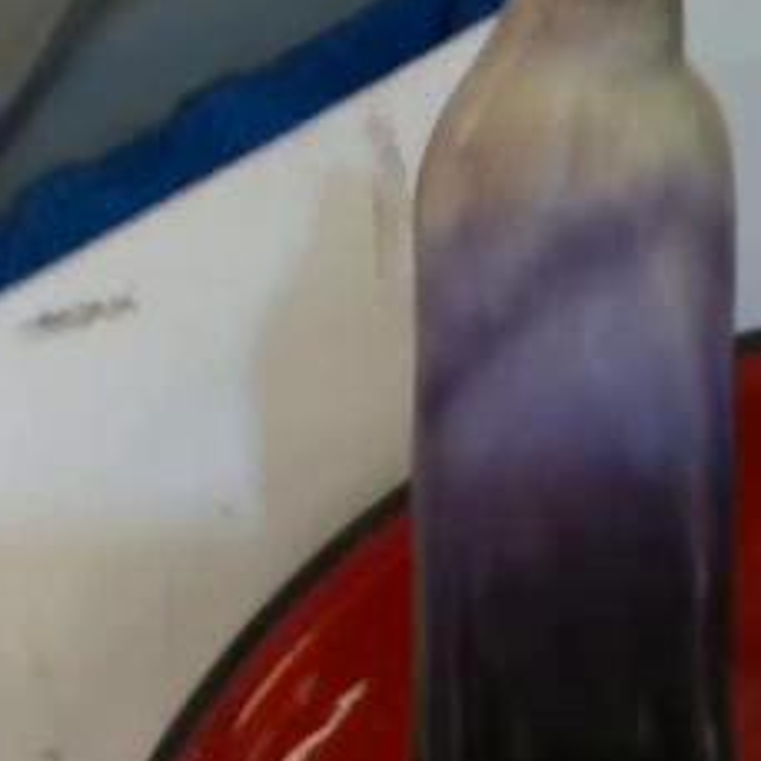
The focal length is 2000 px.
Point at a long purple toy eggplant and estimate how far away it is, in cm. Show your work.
Pixel: (579, 214)
Edges: (417, 529), (729, 528)
Size in pixels = sqrt((729 - 417)^2 + (529 - 528)^2) = 312 px
True size: about 2.4 cm
Distance = focal length * true size / size in pixels = 2000 * 2.4 / 312 = 15.4 cm
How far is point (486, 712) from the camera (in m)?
0.156
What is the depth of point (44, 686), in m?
0.316
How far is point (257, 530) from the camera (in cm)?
32.0
